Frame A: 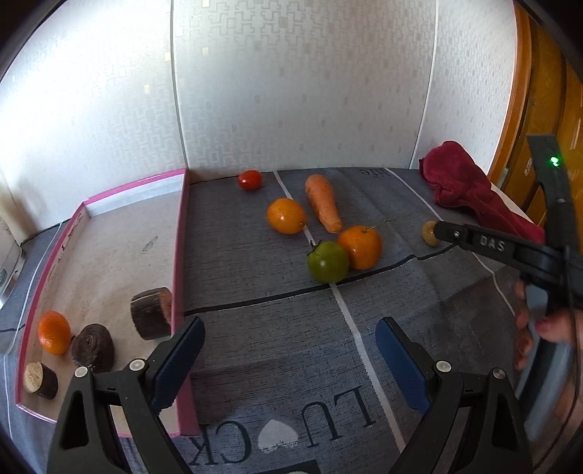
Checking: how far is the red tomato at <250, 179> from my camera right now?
It's about 26.5 centimeters away.

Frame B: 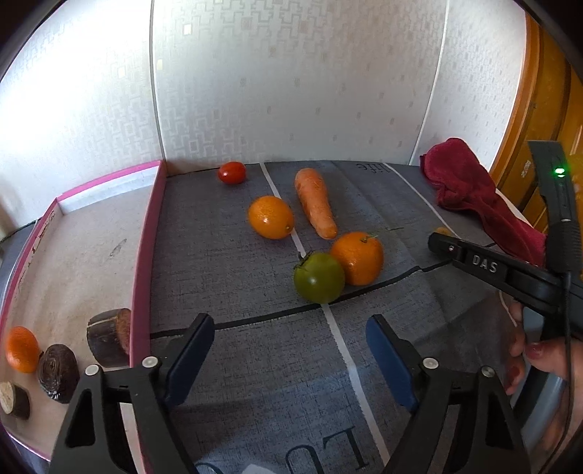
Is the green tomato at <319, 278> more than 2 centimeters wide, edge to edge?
yes

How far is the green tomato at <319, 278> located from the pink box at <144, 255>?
12.3 centimeters or so.

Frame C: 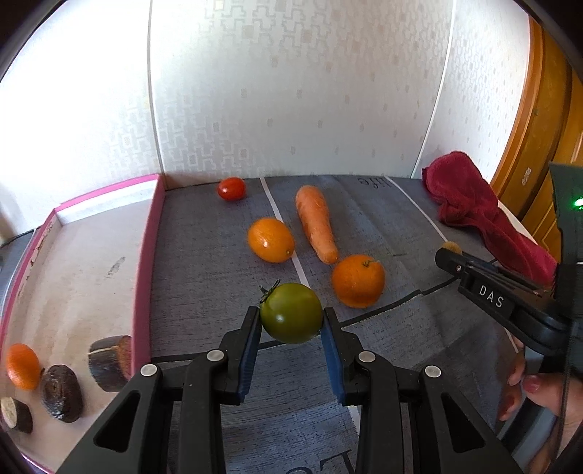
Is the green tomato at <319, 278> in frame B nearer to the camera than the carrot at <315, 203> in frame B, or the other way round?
Going with the green tomato.

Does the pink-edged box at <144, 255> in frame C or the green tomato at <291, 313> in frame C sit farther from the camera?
The pink-edged box is further.

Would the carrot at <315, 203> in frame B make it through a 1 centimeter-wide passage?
no

